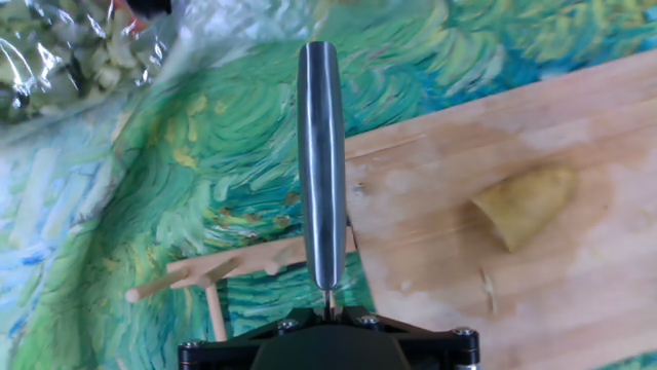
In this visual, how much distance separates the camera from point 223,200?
0.395 metres

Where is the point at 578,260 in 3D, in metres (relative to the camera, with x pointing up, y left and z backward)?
(-0.071, -0.184, -0.380)

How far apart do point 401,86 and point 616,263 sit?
0.714 ft

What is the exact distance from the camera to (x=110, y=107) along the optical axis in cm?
40.1

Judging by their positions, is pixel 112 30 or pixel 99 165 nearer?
pixel 112 30

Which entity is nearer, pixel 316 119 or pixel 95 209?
pixel 316 119

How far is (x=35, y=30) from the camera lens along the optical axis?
1.158ft

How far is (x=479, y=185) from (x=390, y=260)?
9.1 centimetres

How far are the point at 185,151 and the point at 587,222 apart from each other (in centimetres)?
32.5

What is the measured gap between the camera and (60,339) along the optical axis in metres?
0.371

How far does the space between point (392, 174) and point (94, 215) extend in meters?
0.235

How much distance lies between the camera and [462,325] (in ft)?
1.242

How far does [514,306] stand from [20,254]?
40.4cm

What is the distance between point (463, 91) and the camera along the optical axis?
398 millimetres

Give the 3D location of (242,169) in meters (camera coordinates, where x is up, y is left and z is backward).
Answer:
(0.001, 0.080, -0.396)

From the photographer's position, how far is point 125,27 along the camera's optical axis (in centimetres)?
37.1

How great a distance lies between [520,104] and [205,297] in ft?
0.967

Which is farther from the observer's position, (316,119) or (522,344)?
(522,344)

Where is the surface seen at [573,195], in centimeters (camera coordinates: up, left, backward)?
(-2.1, -18.0, -38.1)

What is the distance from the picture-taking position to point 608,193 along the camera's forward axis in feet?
1.251

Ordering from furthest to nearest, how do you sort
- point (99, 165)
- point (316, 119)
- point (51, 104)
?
point (99, 165)
point (51, 104)
point (316, 119)

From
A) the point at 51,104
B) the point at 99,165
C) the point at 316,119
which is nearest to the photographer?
the point at 316,119

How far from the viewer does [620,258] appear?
380 millimetres
